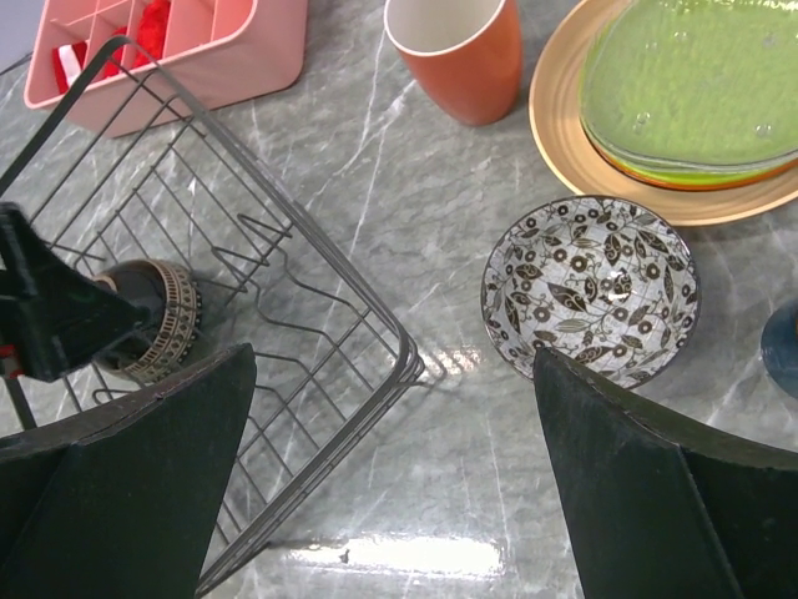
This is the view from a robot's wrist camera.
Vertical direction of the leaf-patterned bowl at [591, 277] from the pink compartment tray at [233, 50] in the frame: down
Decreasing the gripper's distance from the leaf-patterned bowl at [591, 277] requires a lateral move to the right.
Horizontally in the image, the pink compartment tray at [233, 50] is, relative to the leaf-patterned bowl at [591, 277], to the left.
